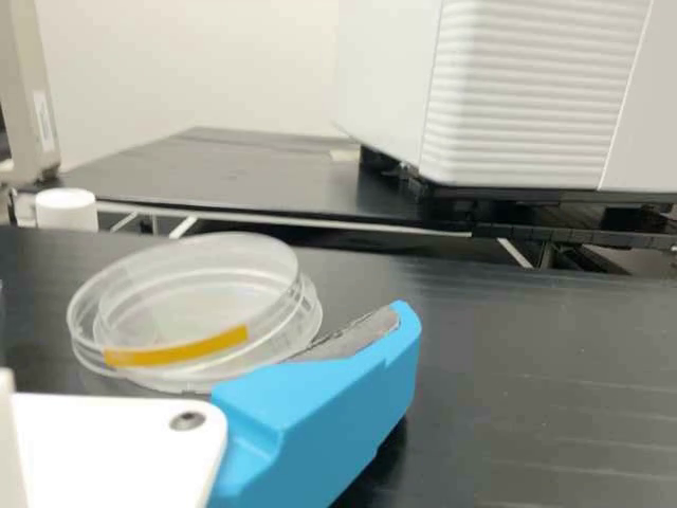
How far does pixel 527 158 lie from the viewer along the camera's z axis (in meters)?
0.324

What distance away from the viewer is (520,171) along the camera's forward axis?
0.327 meters

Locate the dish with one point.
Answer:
[309, 327]

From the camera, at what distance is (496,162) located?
12.70 inches

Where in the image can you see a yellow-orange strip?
(178, 347)

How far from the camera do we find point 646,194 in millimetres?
347
